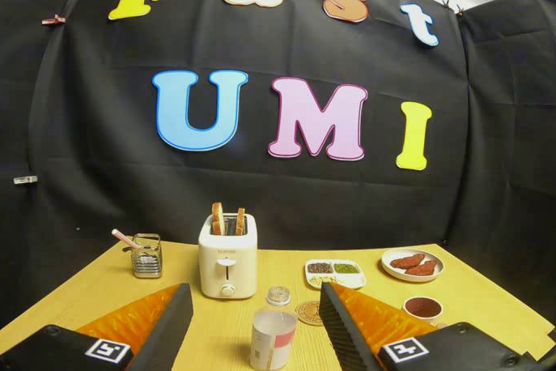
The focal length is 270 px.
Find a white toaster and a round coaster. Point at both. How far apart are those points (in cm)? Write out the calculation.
White toaster: pixel (227, 251), depth ≈ 47.9 cm
Round coaster: pixel (307, 310), depth ≈ 46.9 cm
Difference across the image ≈ 21.5 cm
Depth difference = 47.9 − 46.9 = 1.0 cm
Total distance = √(difference across the image² + depth difference²) = √(21.5² + 1.0²) = 21.5 cm
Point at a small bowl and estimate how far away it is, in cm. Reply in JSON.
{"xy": [396, 253], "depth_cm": 72.8}
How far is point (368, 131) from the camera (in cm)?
89.3
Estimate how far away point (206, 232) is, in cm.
53.3
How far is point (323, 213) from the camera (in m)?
0.898
